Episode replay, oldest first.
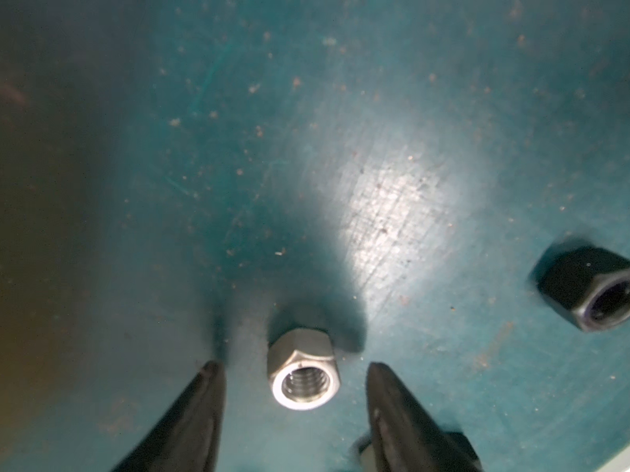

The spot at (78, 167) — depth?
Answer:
approx. 6.4 cm
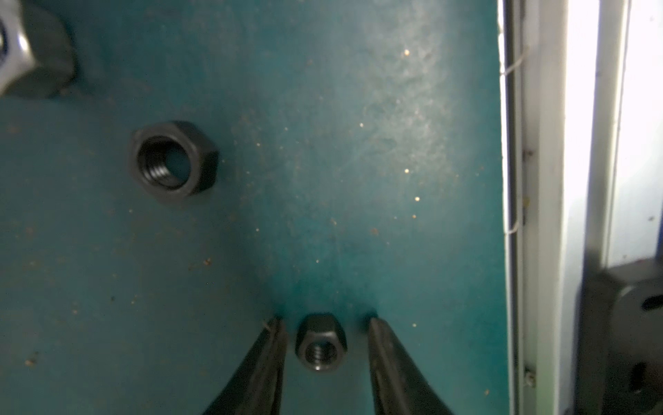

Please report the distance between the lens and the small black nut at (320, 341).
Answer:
approx. 9.2 cm
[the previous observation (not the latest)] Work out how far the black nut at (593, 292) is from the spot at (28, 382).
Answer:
approx. 19.1 cm
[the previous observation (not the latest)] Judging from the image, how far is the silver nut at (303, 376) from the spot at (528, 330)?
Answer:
approx. 9.1 cm
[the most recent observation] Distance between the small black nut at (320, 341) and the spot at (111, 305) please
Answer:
approx. 8.1 cm
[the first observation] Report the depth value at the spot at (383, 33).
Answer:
approx. 6.3 cm
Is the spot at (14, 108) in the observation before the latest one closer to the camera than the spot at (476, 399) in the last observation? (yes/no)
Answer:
yes
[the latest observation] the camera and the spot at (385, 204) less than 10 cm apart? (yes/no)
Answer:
yes
